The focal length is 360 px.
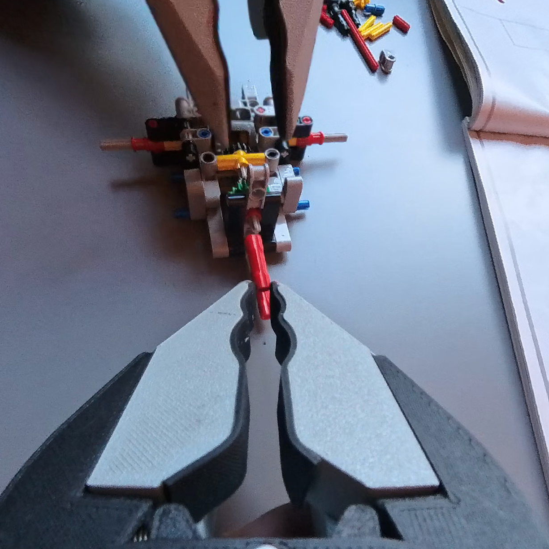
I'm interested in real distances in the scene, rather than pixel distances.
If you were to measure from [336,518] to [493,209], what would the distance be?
0.205 metres

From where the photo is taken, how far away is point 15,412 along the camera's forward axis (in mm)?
139

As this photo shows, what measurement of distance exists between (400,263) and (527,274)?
0.221 ft

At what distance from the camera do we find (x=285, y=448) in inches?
2.89

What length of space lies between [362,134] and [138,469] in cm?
23.2

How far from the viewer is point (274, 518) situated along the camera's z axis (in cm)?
13.0

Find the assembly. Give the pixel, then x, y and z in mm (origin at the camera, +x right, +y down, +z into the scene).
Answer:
(244,192), at (-14, -35, 169)

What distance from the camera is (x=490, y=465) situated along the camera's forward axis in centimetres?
6.5

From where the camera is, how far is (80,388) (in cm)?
14.7

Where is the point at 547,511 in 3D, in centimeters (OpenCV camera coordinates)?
(11.5, 10.1, 14.4)

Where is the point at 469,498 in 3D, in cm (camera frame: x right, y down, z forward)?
(3.4, 3.9, 5.9)

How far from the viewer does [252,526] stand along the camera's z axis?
0.128 m

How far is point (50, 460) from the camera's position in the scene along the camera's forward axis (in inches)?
2.46

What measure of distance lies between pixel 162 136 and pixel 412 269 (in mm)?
149

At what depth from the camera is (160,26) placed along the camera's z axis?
142mm
